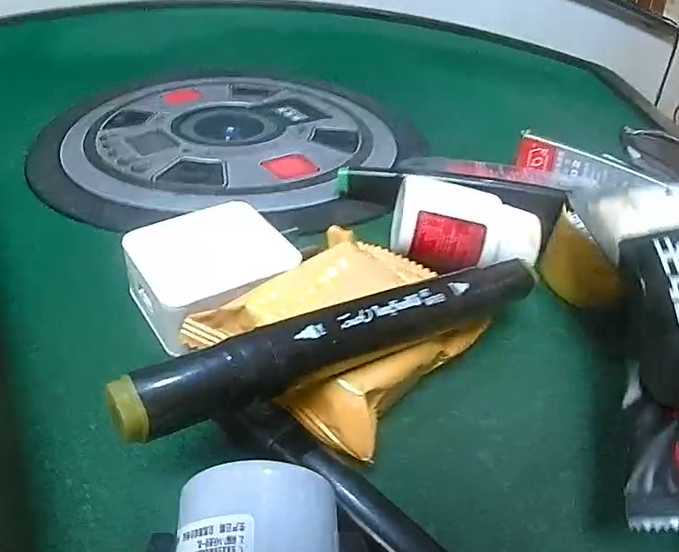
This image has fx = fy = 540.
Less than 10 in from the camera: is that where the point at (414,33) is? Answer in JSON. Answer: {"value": false}
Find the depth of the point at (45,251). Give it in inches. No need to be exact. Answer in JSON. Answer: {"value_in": 8}
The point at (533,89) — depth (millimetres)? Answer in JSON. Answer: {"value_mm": 478}
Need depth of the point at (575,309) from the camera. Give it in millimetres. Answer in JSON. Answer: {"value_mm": 214}
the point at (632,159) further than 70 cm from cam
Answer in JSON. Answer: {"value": false}
